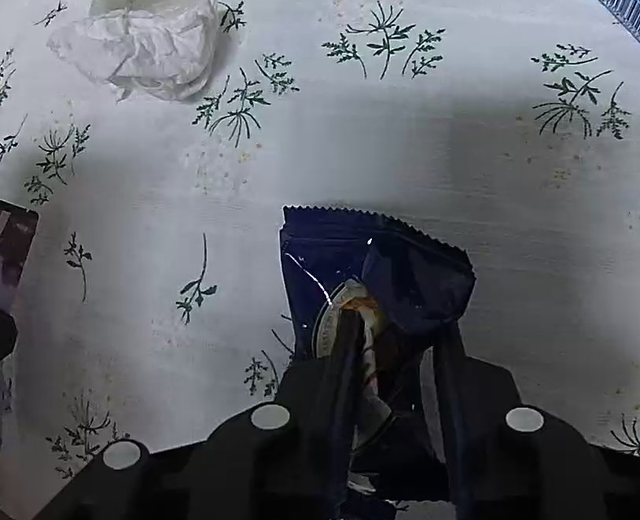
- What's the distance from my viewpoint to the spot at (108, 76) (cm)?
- 16.1cm
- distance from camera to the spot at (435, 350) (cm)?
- 9.9cm
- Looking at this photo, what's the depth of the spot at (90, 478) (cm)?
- 6.4cm
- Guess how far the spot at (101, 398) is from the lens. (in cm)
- 17.5cm
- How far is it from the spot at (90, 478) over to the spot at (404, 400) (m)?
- 0.067m
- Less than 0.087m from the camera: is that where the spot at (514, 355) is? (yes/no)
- no
